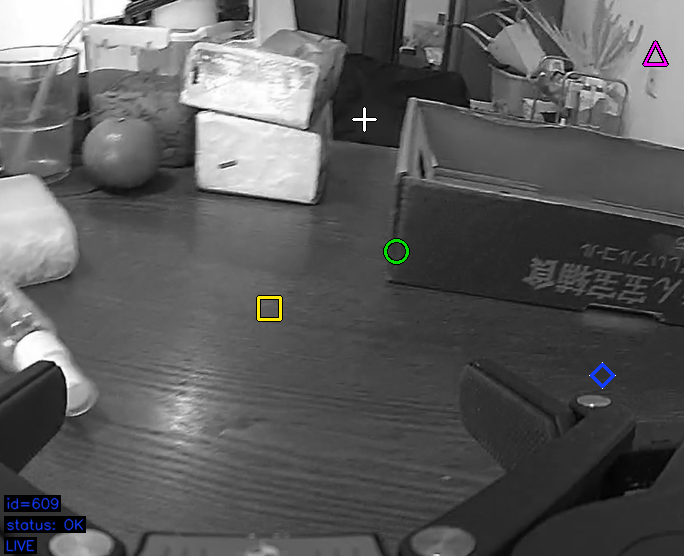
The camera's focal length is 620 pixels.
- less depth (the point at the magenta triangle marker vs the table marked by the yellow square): table marked by the yellow square
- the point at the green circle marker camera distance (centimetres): 37.8
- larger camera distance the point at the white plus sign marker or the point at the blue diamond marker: point at the white plus sign marker
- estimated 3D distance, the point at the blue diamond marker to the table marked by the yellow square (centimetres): 19.3
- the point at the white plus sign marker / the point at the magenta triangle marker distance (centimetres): 98.4
